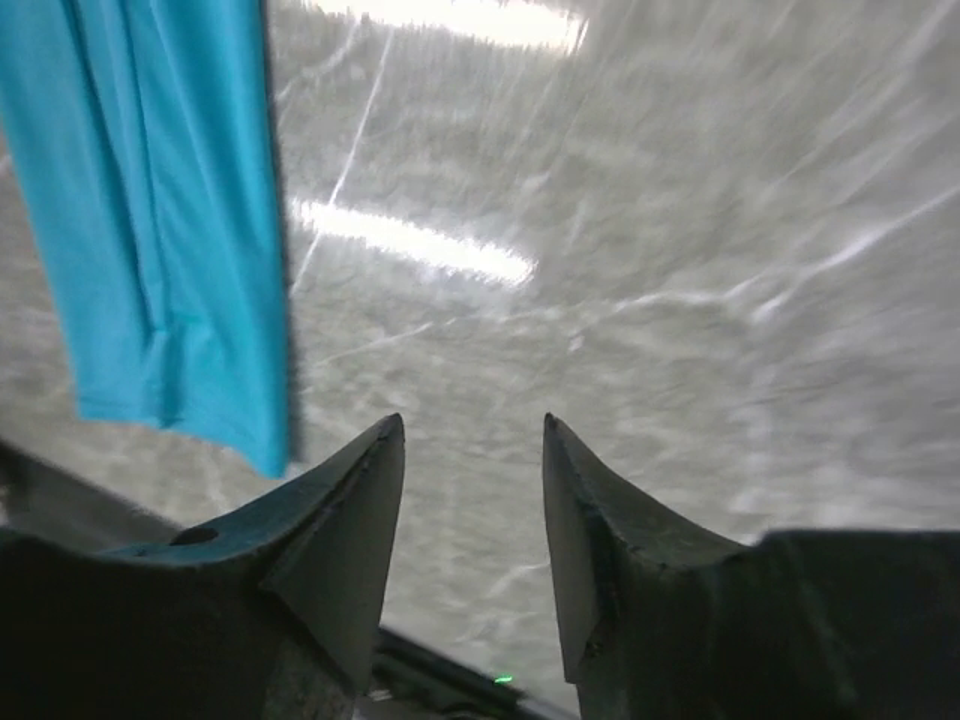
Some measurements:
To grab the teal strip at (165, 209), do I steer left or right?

left

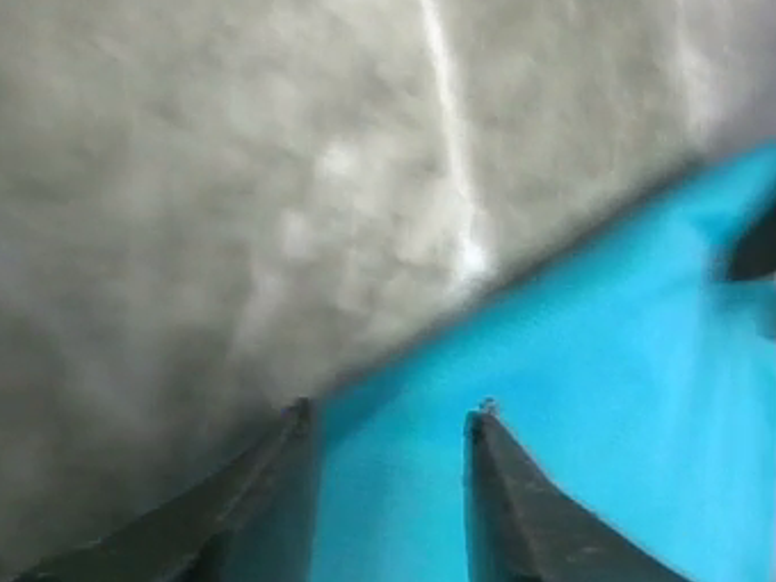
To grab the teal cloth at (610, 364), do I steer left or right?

right

